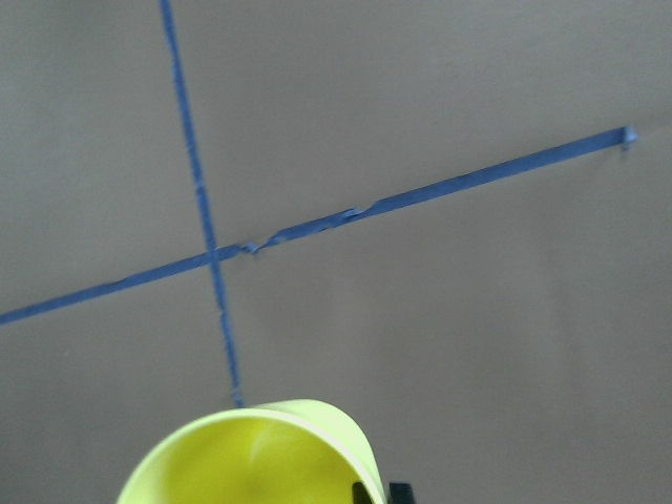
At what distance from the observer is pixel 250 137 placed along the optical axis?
15.20 inches

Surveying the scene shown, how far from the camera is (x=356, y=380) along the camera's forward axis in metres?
0.35

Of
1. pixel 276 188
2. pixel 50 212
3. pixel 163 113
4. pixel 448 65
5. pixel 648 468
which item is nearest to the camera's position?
pixel 648 468

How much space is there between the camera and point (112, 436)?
41.5 centimetres

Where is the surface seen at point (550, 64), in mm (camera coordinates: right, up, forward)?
(140, 122, 319)

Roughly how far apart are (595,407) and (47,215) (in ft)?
1.55

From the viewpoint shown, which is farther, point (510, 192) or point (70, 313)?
point (70, 313)

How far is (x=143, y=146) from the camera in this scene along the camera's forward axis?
41.9 cm

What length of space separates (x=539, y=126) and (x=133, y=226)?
32.9cm

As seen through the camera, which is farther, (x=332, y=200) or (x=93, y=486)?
(x=93, y=486)

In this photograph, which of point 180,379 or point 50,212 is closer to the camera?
point 180,379

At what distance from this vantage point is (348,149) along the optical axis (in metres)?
0.36

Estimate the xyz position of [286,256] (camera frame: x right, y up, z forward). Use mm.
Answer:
(-39, -5, 372)

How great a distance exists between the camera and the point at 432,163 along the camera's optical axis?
0.34 meters

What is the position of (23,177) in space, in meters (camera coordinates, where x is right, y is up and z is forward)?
(-0.299, 0.069, 0.462)

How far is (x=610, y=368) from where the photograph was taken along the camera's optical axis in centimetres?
30.0

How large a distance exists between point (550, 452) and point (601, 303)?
9.9cm

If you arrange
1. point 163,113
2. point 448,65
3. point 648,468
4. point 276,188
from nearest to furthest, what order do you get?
point 648,468
point 448,65
point 276,188
point 163,113

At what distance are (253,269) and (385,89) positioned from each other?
0.17m

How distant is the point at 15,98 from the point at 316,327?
1.243ft

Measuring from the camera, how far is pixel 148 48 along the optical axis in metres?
0.42

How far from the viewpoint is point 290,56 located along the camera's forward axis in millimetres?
379

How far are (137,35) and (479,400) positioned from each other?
0.41 meters
